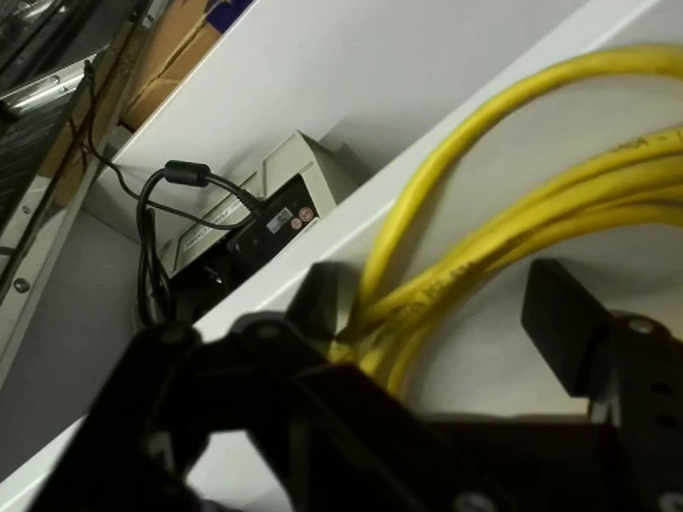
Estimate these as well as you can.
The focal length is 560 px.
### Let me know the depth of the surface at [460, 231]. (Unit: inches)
Roughly 6.5 inches from the viewpoint.

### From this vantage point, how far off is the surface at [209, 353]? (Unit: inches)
4.5 inches.

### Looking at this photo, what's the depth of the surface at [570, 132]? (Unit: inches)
5.9 inches from the camera.

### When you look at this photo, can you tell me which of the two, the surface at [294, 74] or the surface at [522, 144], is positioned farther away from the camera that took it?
Probably the surface at [294, 74].

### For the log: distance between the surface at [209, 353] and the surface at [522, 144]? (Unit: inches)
~3.8 inches

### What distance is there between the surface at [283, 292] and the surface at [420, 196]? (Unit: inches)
They're about 2.0 inches apart.

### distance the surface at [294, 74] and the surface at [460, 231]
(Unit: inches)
Looks like 14.6 inches.

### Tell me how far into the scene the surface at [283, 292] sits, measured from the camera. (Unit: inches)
Somewhere near 6.8 inches.

